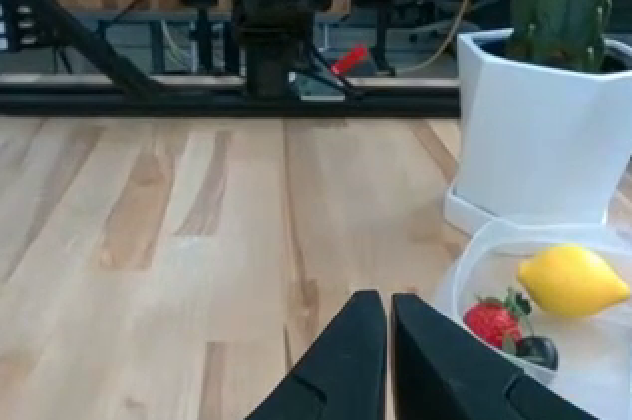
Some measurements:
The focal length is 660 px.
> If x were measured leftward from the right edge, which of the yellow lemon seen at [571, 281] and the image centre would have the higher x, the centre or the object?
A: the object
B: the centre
B: the centre
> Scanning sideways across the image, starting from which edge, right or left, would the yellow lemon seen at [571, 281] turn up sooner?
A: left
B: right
B: right
